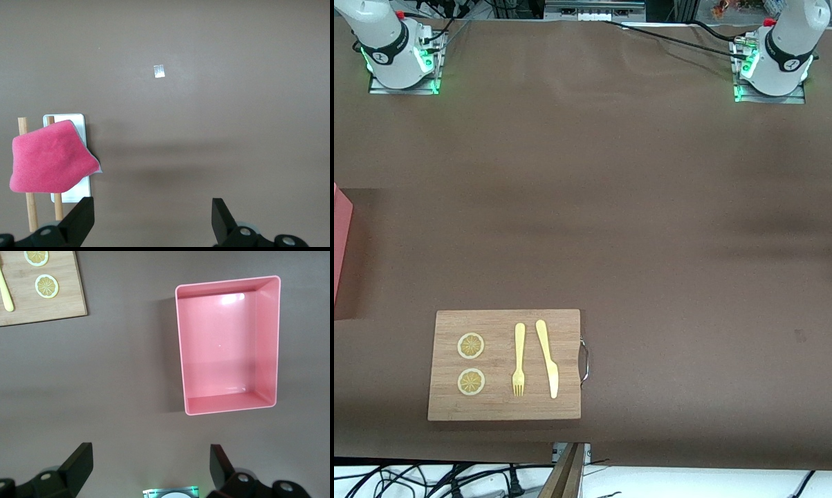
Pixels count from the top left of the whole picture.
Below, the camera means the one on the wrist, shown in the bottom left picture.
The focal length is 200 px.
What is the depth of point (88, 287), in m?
0.53
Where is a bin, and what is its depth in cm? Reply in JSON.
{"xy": [227, 346], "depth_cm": 57.7}
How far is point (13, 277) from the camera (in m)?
0.51
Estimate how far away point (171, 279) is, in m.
0.53
